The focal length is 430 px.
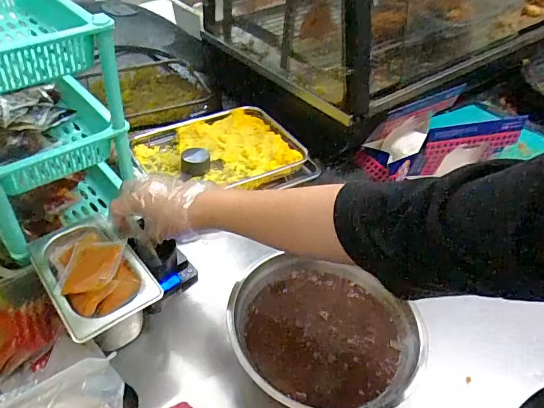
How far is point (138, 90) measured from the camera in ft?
3.247

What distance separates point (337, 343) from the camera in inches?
21.71

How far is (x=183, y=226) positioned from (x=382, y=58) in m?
0.612

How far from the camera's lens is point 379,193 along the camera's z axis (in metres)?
0.420

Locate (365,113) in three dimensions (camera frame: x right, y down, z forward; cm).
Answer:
(16.5, -16.3, 80.3)

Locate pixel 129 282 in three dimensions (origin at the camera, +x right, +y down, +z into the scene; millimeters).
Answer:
(-171, 94, 504)

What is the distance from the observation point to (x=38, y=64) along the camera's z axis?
0.460m

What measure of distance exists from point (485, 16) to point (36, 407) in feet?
3.648

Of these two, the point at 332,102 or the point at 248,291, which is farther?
the point at 332,102

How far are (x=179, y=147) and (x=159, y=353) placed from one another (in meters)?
0.404

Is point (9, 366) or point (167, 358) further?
point (167, 358)

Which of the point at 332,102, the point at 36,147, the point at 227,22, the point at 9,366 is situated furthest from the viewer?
the point at 227,22

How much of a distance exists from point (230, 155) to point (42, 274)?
0.430m

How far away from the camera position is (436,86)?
2.962 ft

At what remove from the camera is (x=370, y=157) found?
0.860m

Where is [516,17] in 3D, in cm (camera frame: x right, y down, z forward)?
(59.3, -45.9, 113.8)

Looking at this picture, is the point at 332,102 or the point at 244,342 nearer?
the point at 244,342

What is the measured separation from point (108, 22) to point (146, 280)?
0.996ft

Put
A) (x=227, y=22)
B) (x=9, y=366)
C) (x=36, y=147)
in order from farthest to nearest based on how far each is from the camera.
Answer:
(x=227, y=22) → (x=36, y=147) → (x=9, y=366)

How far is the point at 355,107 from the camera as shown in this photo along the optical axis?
2.622 ft

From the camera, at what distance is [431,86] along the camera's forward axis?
887 mm

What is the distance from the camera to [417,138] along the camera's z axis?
860 millimetres

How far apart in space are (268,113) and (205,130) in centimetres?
14.4
